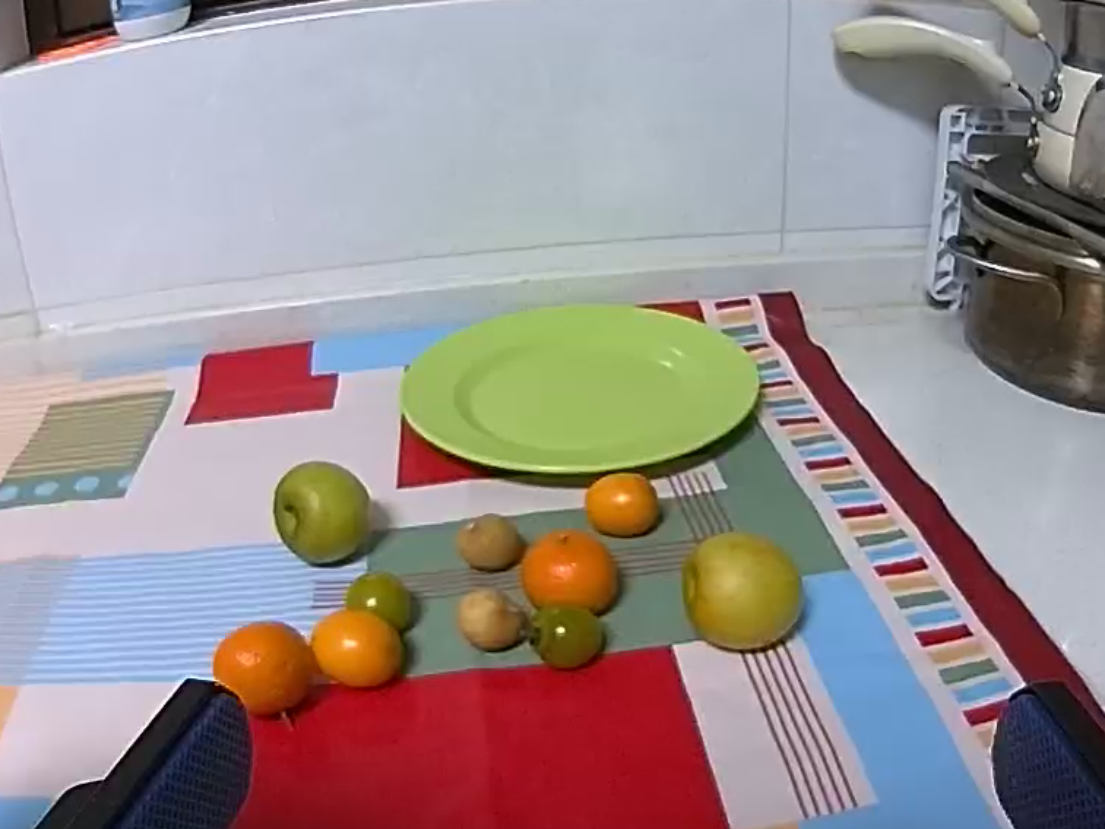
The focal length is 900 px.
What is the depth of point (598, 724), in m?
0.336
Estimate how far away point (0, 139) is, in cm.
52.5
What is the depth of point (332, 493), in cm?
40.8
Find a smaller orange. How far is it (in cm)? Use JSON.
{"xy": [355, 648], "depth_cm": 34.0}
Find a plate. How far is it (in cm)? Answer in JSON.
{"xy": [541, 391], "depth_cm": 57.1}
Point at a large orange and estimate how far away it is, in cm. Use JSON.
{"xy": [566, 569], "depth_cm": 37.7}
